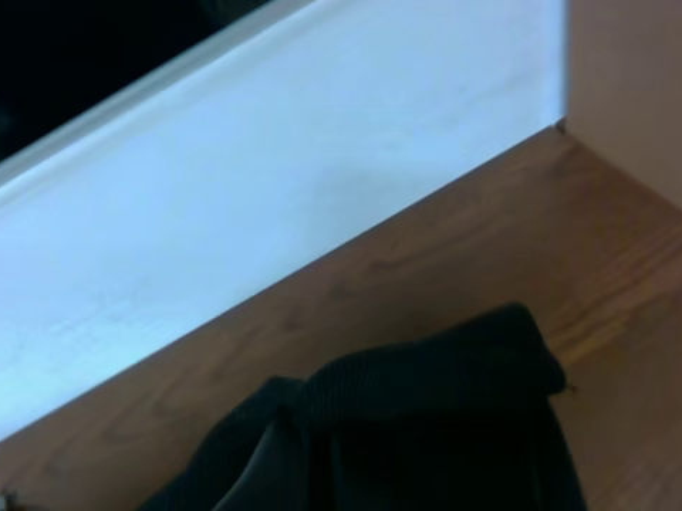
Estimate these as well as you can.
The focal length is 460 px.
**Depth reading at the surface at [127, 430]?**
Approximately 27.8 in.

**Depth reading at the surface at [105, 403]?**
Approximately 29.6 in.

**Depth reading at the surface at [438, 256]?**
Approximately 28.1 in.

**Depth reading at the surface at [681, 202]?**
Approximately 24.5 in.

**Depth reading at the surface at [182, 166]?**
Approximately 22.8 in.

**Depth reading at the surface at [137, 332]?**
Approximately 28.8 in.

